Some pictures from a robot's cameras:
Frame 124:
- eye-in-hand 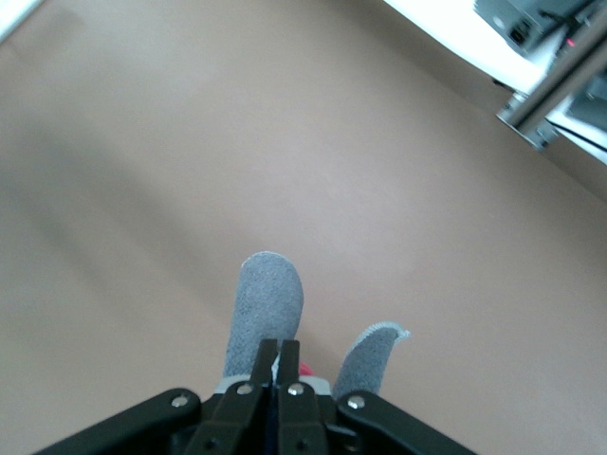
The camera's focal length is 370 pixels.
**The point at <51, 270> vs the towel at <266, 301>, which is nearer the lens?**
towel at <266, 301>

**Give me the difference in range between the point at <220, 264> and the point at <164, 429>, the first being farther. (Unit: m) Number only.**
0.468

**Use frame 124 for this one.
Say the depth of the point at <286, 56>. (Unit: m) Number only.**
0.617

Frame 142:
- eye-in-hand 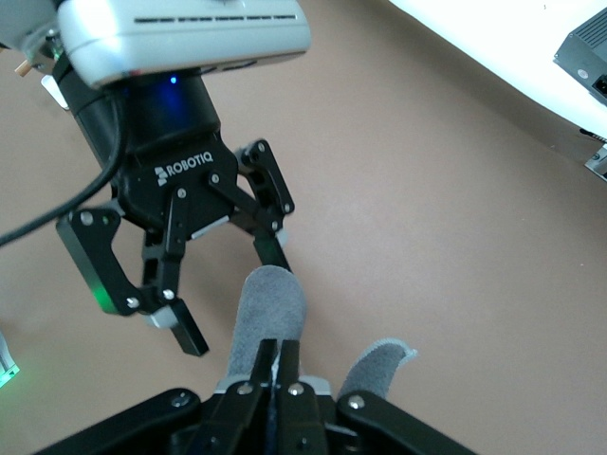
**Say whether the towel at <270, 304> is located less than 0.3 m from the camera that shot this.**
yes

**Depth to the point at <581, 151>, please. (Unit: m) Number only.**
0.557

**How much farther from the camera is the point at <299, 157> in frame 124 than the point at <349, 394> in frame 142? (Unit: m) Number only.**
0.469

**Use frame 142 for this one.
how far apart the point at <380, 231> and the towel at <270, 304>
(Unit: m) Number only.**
0.430

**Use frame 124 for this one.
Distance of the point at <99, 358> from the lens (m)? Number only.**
0.565

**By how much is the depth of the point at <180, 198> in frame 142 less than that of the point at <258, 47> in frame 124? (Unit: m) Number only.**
0.409

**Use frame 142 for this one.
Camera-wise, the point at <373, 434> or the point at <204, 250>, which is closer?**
point at <373, 434>

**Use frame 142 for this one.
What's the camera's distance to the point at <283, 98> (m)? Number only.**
0.678

